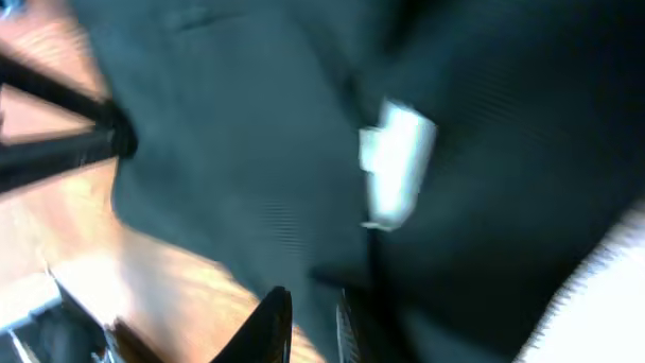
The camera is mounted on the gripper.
> Please determine how far apart the surface at x=543, y=180 and the surface at x=454, y=264 are. Answer in inches.
1.5
> How far back from the lens is the white tag in inches?
4.7
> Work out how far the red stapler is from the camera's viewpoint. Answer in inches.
can't see any red stapler
